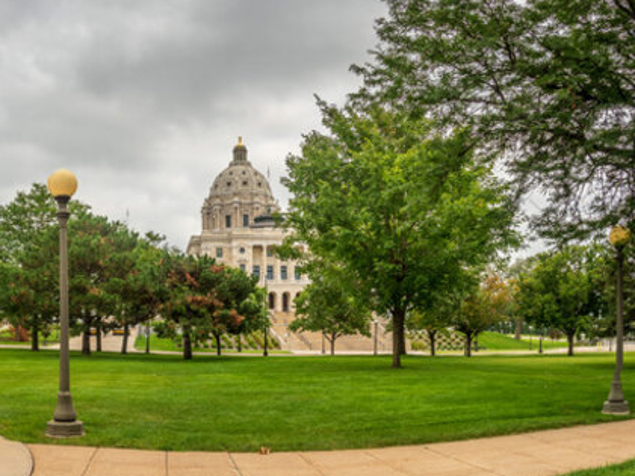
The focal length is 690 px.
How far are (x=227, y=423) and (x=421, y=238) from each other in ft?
52.1

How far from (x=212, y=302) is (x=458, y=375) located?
14.6 meters

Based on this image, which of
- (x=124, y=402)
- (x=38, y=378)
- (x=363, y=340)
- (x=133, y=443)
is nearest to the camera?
(x=133, y=443)

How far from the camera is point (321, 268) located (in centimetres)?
3133

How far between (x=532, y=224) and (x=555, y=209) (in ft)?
2.04

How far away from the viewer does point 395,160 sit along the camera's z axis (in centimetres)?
2800

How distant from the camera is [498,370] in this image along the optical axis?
2755 centimetres

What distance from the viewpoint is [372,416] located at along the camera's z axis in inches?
530

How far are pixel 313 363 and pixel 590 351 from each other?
36.3m

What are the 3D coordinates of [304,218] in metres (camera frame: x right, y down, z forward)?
(-0.67, -0.79, 28.47)

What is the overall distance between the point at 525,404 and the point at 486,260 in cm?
1423

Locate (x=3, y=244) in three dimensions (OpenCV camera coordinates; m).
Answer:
(-23.00, 0.45, 47.28)

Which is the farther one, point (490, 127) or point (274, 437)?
point (490, 127)

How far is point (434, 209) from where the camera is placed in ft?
88.3

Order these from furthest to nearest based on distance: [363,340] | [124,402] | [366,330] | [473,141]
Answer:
[363,340] → [366,330] → [473,141] → [124,402]

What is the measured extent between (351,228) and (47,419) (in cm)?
1705

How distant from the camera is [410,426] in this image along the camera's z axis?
12109 mm

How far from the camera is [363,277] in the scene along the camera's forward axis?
91.5 ft

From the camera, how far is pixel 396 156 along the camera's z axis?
28.6m

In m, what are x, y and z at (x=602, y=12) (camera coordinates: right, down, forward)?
(6.16, -4.98, 16.54)

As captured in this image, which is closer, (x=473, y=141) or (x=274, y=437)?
(x=274, y=437)

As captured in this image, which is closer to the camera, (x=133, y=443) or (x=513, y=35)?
(x=133, y=443)

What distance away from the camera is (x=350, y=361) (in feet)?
110
